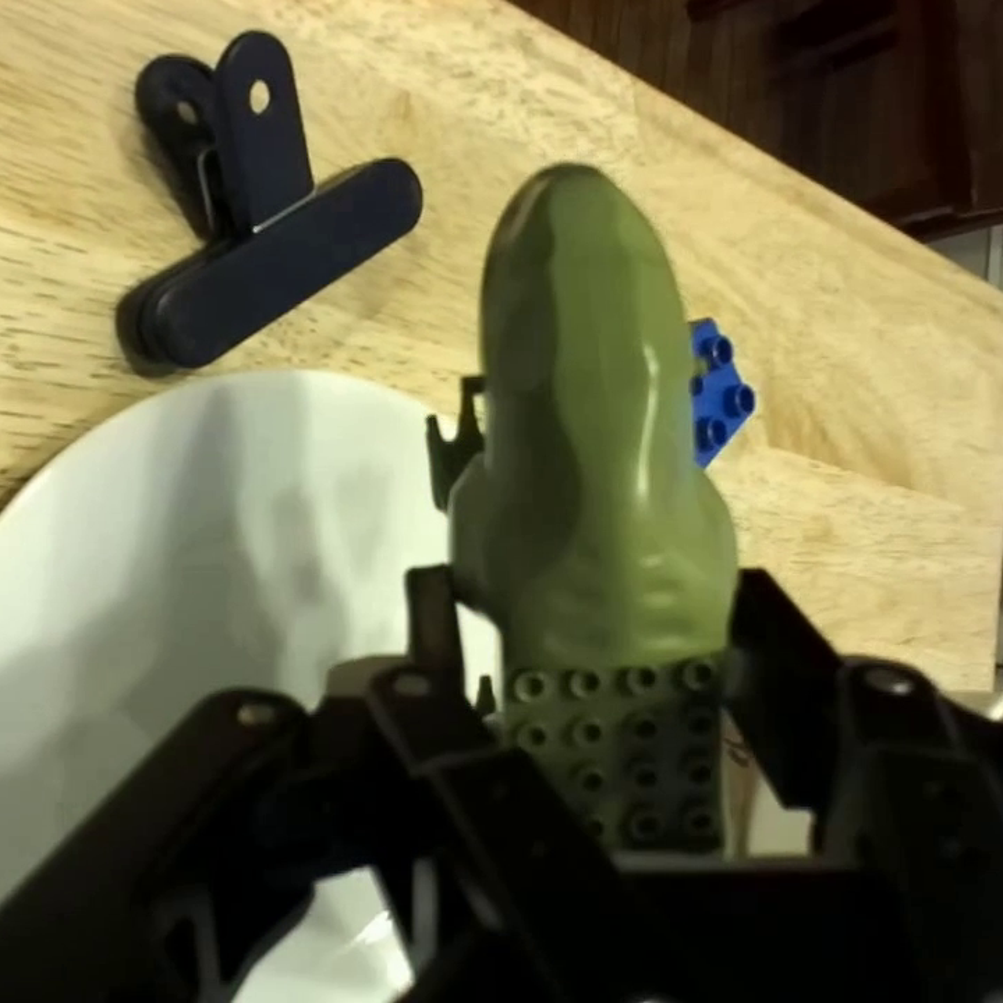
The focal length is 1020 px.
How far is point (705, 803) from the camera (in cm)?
14.5
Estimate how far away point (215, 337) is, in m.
0.222
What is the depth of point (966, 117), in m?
1.356
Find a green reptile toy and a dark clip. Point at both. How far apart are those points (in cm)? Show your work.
Green reptile toy: at (592, 418), depth ≈ 13.8 cm
Dark clip: at (273, 265), depth ≈ 22.8 cm
Difference in the image plane ≈ 6.9 cm
Depth difference = 22.8 - 13.8 = 9.0 cm
Straight-line distance = √(difference in the image plane² + depth difference²) = √(6.9² + 9.0²) = 11.3 cm
